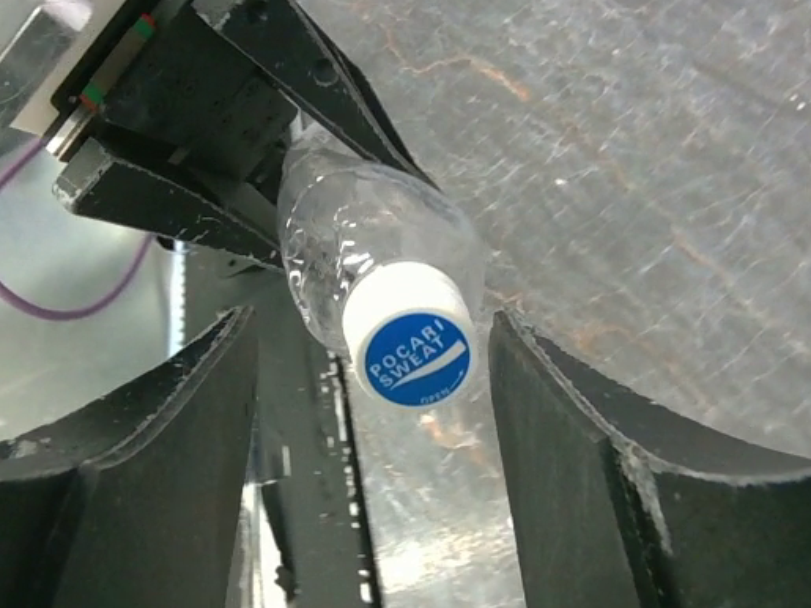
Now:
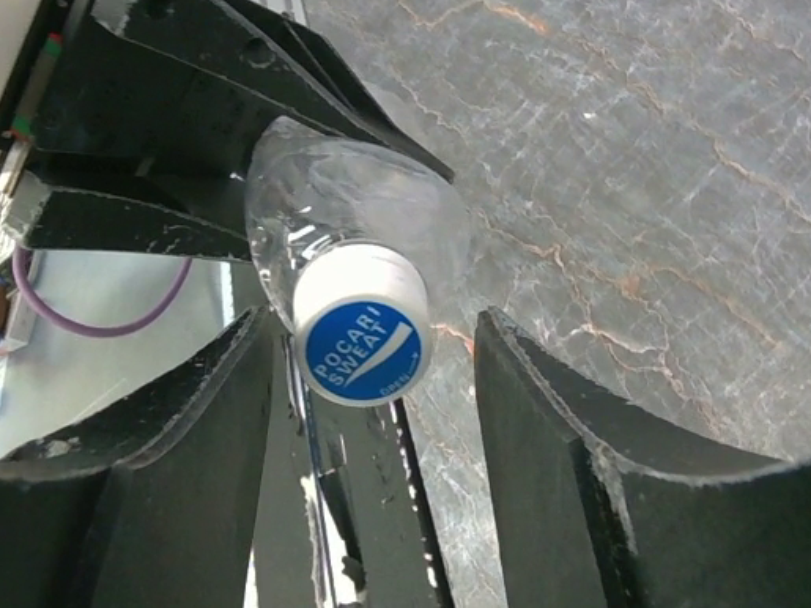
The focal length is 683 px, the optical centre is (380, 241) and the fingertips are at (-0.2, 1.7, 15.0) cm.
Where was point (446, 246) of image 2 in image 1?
[478, 278]
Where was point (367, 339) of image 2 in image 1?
[425, 349]
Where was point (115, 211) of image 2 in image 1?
[160, 193]
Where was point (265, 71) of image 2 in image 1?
[325, 90]
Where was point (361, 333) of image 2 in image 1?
[422, 342]
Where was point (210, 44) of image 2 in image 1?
[287, 56]
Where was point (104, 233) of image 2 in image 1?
[144, 213]
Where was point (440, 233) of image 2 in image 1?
[476, 266]
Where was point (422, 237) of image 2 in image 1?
[459, 266]
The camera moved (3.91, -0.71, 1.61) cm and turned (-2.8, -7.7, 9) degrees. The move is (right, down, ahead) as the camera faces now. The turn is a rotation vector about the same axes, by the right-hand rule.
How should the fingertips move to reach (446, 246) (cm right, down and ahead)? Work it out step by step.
In image 1: (478, 278)
Lens distortion: small
With the camera's turn undone = (478, 278) rotated by (2.8, 7.7, -9) degrees = (576, 222)
Shift in x = 576 - 446 = 130 px
Pixels from centre = 576 - 380 = 196 px
Depth = (focal length * move right - pixels from centre * move ahead) / shift = (683 * 3.91 - 196 * 1.61) / 130 = (2670.53 - 315.56) / 130 = 2354.97 / 130 = 18.1 cm
Right of the camera = (x - centre x) * depth / focal length = (446 - 380) * 18.1 / 683 = 1.7 cm
Down from the camera = (y - centre y) * depth / focal length = (246 - 241) * 18.1 / 683 = 0.1 cm
Offset = (right, down, depth) - fingertips = (1.7, 0.1, 18.1) - (-0.2, 1.7, 15.0) = (1.9, -1.6, 3.1) cm
Between the fingers? no
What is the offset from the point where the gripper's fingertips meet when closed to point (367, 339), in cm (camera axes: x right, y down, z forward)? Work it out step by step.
In image 1: (425, 349)
Lens distortion: small
With the camera's turn undone = (425, 349) rotated by (2.8, 7.7, -9) degrees = (532, 301)
Shift in x = 532 - 367 = 165 px
Pixels from centre = 532 - 380 = 152 px
Depth = (focal length * move right - pixels from centre * move ahead) / shift = (683 * 3.91 - 152 * 1.61) / 165 = (2670.53 - 244.72) / 165 = 2425.81 / 165 = 14.7 cm
Right of the camera = (x - centre x) * depth / focal length = (367 - 380) * 14.7 / 683 = -0.3 cm
Down from the camera = (y - centre y) * depth / focal length = (339 - 241) * 14.7 / 683 = 2.1 cm
Offset = (right, down, depth) - fingertips = (-0.3, 2.1, 14.7) - (-0.2, 1.7, 15.0) = (-0.1, 0.4, -0.3) cm
Between the fingers? yes
